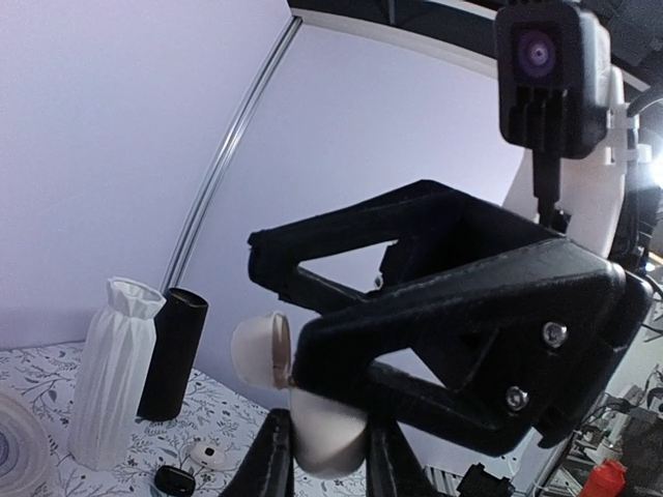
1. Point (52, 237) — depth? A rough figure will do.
46 cm
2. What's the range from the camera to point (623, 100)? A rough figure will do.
8 cm
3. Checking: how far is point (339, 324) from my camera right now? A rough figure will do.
7 cm
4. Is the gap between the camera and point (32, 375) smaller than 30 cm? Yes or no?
No
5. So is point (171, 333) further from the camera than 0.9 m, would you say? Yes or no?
No
